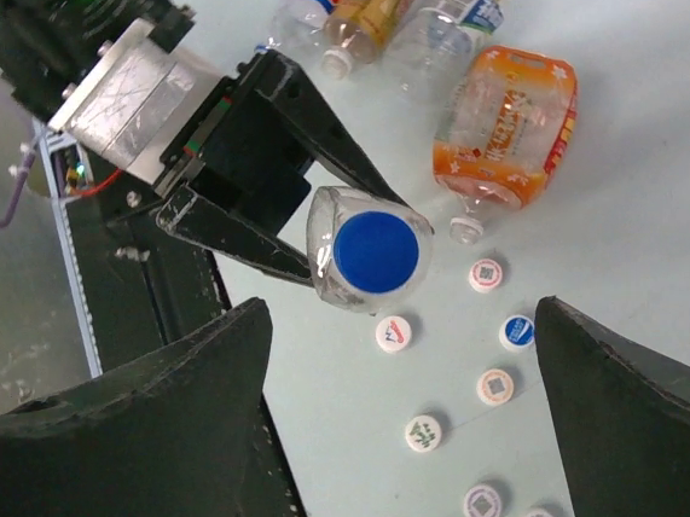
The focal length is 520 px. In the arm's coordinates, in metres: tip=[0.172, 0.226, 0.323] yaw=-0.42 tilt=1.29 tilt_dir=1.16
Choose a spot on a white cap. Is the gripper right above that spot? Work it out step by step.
White cap: at (496, 381)
Going straight down, the gripper lands at: (422, 410)
Offset right in the image ≈ 0.062 m
Offset up in the image ≈ 0.022 m
Image right, in the arm's axes = (cos(yaw), sin(yaw)) = (cos(-0.42), sin(-0.42)) = (0.913, -0.408)
Image up, in the arm's axes = (-sin(yaw), cos(yaw)) = (0.408, 0.913)
Move = offset right × image right + offset up × image up = 0.062 × (0.913, -0.408) + 0.022 × (0.408, 0.913) = (0.066, -0.005) m
Goal = tip + move = (0.172, 0.226) + (0.066, -0.005) = (0.238, 0.221) m
Distance to move = √(0.066² + (-0.005)²) = 0.066 m
Lined up (within 0.02 m)? 0.066 ≥ 0.02, so no
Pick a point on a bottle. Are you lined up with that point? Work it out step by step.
Bottle: at (503, 134)
Going straight down, the gripper lands at: (422, 410)
Offset right in the image ≈ 0.081 m
Offset up in the image ≈ 0.243 m
Image right, in the arm's axes = (cos(yaw), sin(yaw)) = (cos(-0.42), sin(-0.42)) = (0.913, -0.408)
Image up, in the arm's axes = (-sin(yaw), cos(yaw)) = (0.408, 0.913)
Move = offset right × image right + offset up × image up = 0.081 × (0.913, -0.408) + 0.243 × (0.408, 0.913) = (0.173, 0.189) m
Goal = tip + move = (0.172, 0.226) + (0.173, 0.189) = (0.345, 0.415) m
Distance to move = √(0.173² + 0.189²) = 0.256 m
Lined up (within 0.02 m)? 0.256 ≥ 0.02, so no
